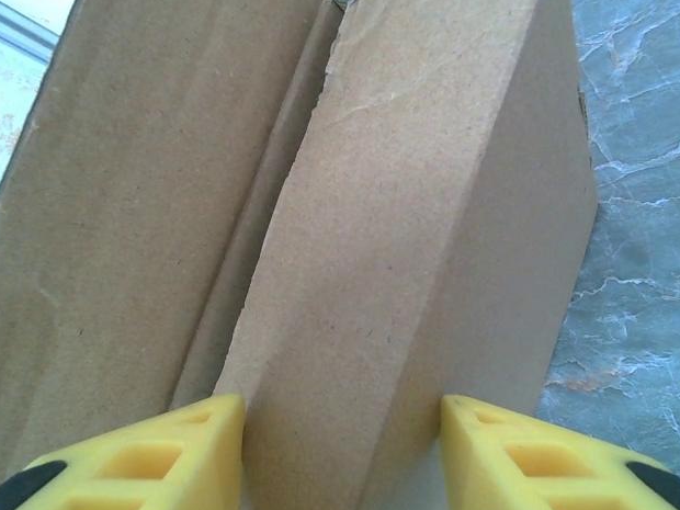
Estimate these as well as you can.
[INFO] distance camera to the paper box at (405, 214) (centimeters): 9
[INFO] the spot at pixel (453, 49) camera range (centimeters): 9
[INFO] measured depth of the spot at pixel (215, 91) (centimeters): 10
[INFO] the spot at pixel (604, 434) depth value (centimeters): 18
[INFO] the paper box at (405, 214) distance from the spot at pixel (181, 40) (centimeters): 7
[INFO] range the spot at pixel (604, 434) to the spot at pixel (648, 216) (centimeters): 10
